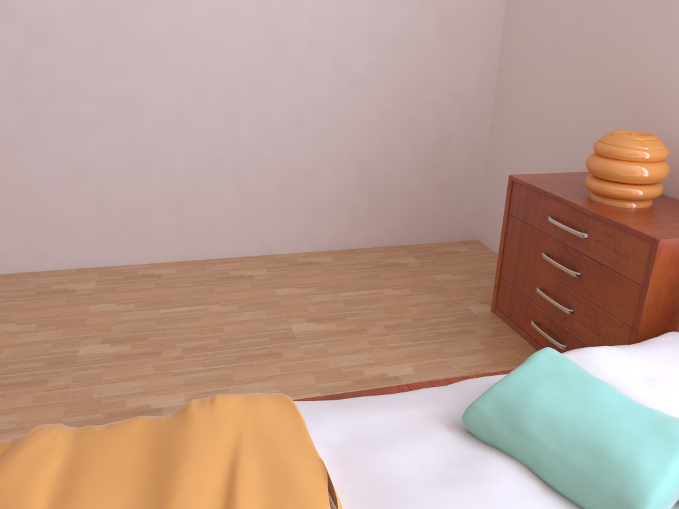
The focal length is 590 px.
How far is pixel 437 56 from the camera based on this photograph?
3068mm

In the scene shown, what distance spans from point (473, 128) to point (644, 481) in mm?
2476

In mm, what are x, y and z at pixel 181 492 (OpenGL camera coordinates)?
(-293, -442, -1090)

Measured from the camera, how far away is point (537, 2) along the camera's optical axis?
2.81m

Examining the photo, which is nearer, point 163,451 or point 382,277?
point 163,451

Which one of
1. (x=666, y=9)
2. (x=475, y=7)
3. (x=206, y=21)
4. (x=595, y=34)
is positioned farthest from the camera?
(x=475, y=7)

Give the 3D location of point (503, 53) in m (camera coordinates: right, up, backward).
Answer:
(0.87, 1.07, -3.12)

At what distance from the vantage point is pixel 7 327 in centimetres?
236

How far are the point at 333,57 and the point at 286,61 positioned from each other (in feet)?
0.78

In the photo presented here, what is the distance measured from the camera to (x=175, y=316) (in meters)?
2.49

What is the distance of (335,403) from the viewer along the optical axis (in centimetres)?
143

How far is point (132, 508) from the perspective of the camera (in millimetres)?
1081

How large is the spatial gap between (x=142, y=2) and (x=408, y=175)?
1574mm

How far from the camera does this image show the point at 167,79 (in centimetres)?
275

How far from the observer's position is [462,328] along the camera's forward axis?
247 centimetres

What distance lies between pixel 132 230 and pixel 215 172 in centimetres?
51

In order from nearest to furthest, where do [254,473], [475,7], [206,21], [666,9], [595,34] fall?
[254,473], [666,9], [595,34], [206,21], [475,7]

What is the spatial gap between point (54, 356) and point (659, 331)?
2072 mm

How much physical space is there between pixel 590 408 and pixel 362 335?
1.24m

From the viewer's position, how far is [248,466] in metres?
1.17

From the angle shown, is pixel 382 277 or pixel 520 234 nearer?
pixel 520 234

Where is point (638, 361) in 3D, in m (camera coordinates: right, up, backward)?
(0.75, -0.27, -1.48)

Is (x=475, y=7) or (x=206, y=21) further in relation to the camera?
(x=475, y=7)
